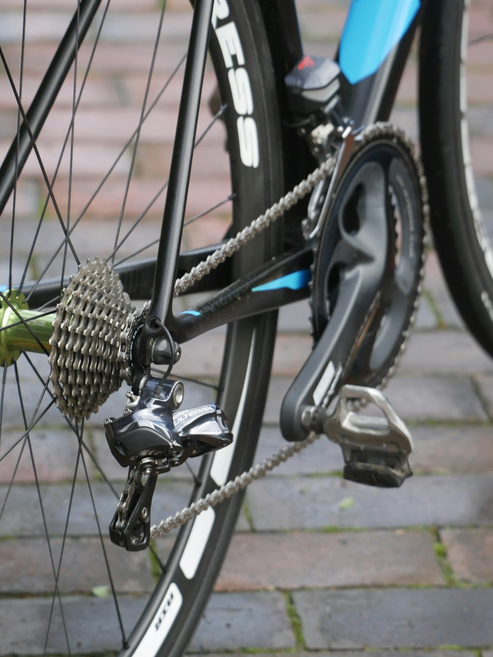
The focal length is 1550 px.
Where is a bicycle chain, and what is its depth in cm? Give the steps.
Position in the image: (223, 257)
Edges: (157, 536), (376, 123)
Span in the image = √((376 - 157)² + (536 - 123)²) = 467 px
Real span ≈ 32.8 cm
Depth = focal length × real span / span in the image = 1550 × 32.8 / 467 = 108.9 cm
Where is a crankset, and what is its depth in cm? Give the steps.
Position in the image: (362, 271)
Edges: (301, 439), (390, 126)
Span in the image = √((390 - 301)² + (439 - 126)²) = 325 px
Real span ≈ 24.6 cm
Depth = focal length × real span / span in the image = 1550 × 24.6 / 325 = 117.3 cm
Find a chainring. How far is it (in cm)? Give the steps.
Position in the image: (399, 255)
Edges: (366, 385), (387, 125)
Span in the image = √((387 - 366)² + (385 - 125)²) = 261 px
Real span ≈ 20.1 cm
Depth = focal length × real span / span in the image = 1550 × 20.1 / 261 = 119.4 cm
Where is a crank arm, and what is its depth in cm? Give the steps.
Position in the image: (339, 330)
Edges: (290, 441), (384, 218)
Span in the image = √((384 - 290)² + (441 - 218)²) = 242 px
Real span ≈ 17.8 cm
Depth = focal length × real span / span in the image = 1550 × 17.8 / 242 = 114.0 cm
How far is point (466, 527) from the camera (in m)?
1.32
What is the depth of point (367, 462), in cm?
112.4
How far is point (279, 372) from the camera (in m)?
1.54
